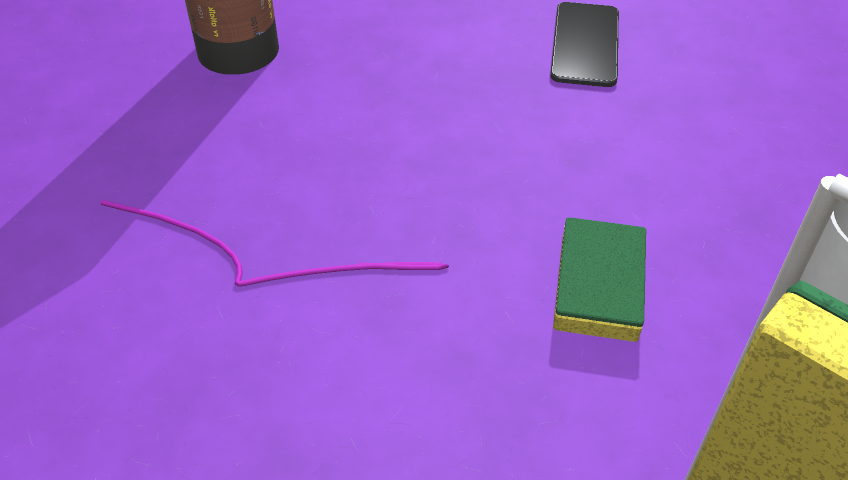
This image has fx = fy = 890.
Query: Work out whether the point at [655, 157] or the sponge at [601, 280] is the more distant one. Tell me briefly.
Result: The point at [655, 157], by depth.
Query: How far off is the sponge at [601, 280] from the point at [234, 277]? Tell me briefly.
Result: Somewhere around 12.0 inches.
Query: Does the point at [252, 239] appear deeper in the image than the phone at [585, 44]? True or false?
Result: False
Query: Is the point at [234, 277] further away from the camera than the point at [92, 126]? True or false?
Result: False
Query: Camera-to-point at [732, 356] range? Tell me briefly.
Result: 27.4 inches or so.
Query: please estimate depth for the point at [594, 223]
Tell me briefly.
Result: The depth is 29.8 inches.
